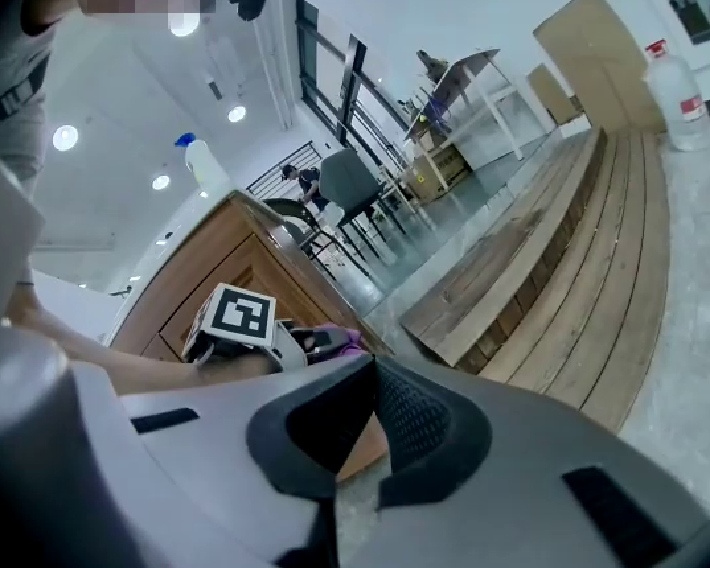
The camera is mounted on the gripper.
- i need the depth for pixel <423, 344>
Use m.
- 0.554 meters.
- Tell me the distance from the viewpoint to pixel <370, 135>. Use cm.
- 349.7 centimeters, roughly.
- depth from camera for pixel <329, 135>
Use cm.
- 455.1 centimeters, roughly.
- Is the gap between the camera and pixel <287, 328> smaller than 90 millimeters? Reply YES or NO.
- NO.
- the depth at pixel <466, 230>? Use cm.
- The depth is 76.4 centimeters.
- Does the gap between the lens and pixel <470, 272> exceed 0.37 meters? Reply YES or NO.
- YES.
